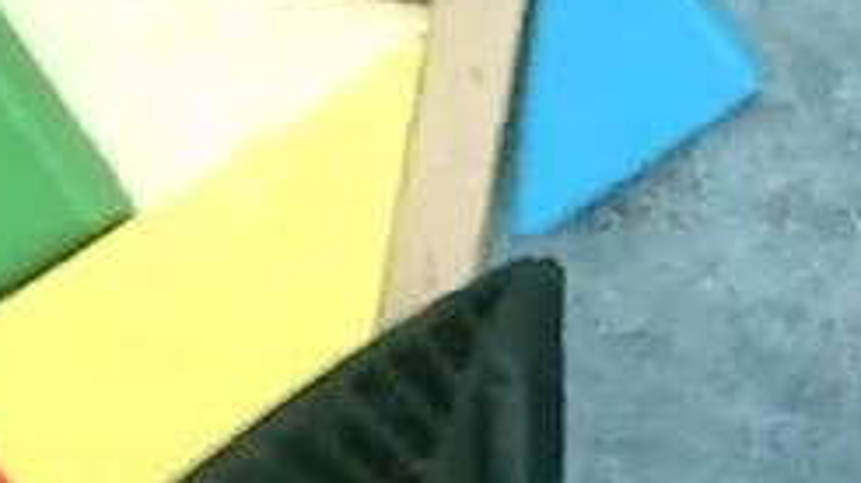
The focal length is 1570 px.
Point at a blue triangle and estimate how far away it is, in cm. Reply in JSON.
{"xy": [642, 61], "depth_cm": 16.4}
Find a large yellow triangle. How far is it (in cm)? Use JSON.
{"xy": [120, 369], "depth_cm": 17.0}
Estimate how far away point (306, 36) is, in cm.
16.7
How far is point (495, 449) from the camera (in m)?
0.111
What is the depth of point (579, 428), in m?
0.179
